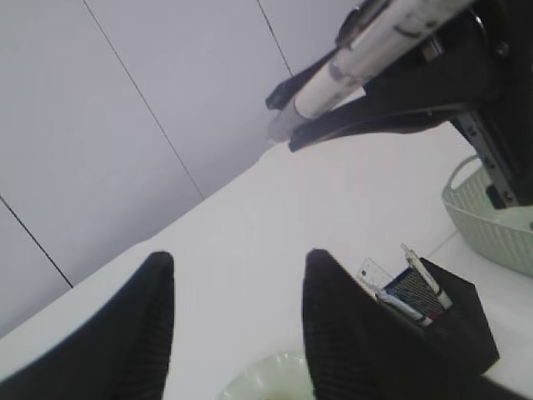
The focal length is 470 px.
<question>What is the lateral distance, with direction, from the gripper tips to the pen at (371, 38)? I need it in cm.</question>
<answer>Right by 3.6 centimetres.</answer>
<question>In the wrist cam, what up/down offset separates the end effector's pointing axis from the pen at (371, 38)? I need it in cm.</question>
<answer>Up by 5.8 centimetres.</answer>
<question>From the tips of the fingers, how far forward along the approach axis is the pen at (371, 38)? I need it in cm.</question>
<answer>About 3.0 centimetres.</answer>
